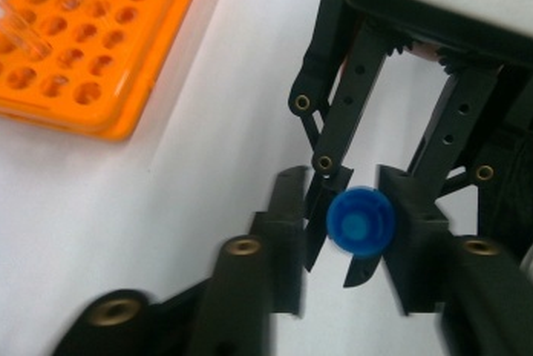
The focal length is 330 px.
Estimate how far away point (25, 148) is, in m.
0.25
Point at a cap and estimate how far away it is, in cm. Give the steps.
Pixel: (360, 221)
Edges: (344, 250), (378, 190)
Size in pixels = sqrt((378 - 344)^2 + (250 - 190)^2) = 69 px
Physical size: about 1.9 cm
Distance = focal length * physical size / size in pixels = 330 * 1.9 / 69 = 9.1 cm
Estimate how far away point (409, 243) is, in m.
0.08
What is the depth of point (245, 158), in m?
0.26
